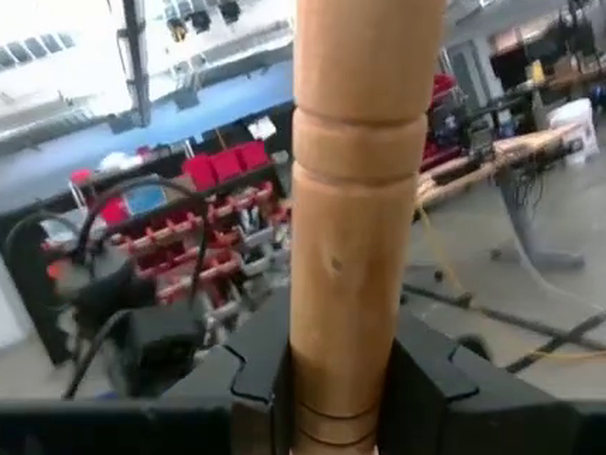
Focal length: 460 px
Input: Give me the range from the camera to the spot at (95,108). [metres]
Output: 4.482m
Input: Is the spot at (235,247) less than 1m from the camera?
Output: no
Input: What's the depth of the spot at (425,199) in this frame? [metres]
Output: 2.414m
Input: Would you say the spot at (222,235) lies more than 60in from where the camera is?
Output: yes
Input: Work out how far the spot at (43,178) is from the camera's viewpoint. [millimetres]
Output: 4514mm
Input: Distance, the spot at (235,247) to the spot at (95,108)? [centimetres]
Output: 315.9cm
